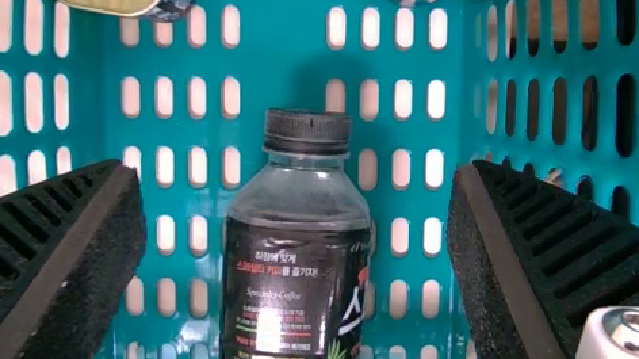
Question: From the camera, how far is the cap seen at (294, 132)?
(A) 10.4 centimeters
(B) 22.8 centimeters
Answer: B

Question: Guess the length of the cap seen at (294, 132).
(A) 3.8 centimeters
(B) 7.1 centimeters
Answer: A

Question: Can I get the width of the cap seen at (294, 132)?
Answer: 1.8 centimeters

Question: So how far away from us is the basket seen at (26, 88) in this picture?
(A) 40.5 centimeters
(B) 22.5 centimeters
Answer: B

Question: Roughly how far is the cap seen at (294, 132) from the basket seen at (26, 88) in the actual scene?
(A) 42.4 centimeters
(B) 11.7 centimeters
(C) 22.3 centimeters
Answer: B

